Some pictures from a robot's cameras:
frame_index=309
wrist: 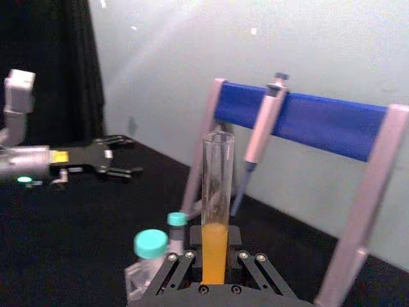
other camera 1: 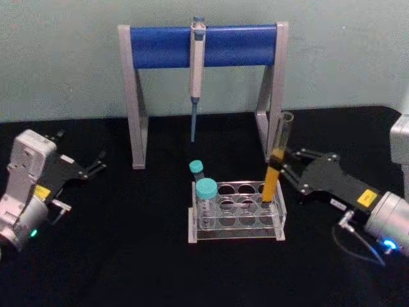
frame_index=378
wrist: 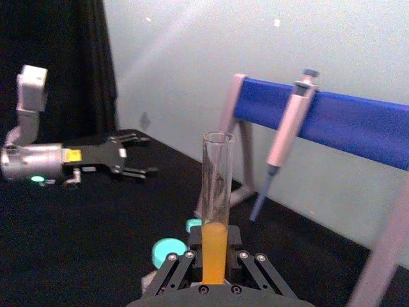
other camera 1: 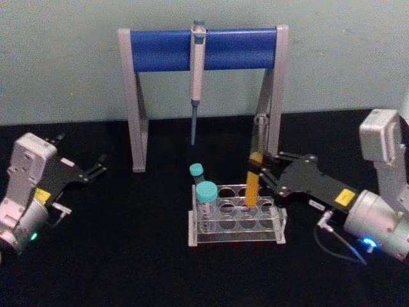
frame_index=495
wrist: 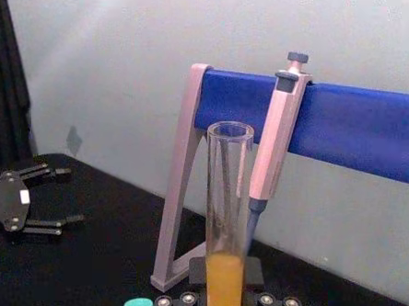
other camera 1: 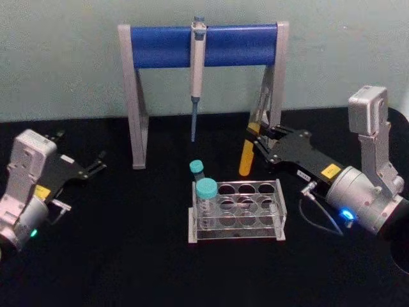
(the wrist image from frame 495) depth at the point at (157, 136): 0.662 meters
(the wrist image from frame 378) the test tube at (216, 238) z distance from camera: 0.138 meters
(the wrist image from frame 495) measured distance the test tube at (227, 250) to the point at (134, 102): 0.578 meters
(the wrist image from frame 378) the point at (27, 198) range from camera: 0.522 meters
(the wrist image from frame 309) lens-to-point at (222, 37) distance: 0.558 meters
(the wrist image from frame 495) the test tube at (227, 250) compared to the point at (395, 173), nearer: the test tube at (227, 250)
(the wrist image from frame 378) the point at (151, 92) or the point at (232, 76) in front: the point at (232, 76)
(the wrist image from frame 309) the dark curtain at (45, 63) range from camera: 0.900 meters
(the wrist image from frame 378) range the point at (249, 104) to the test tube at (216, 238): 0.312 meters
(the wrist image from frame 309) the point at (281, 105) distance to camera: 0.364 meters
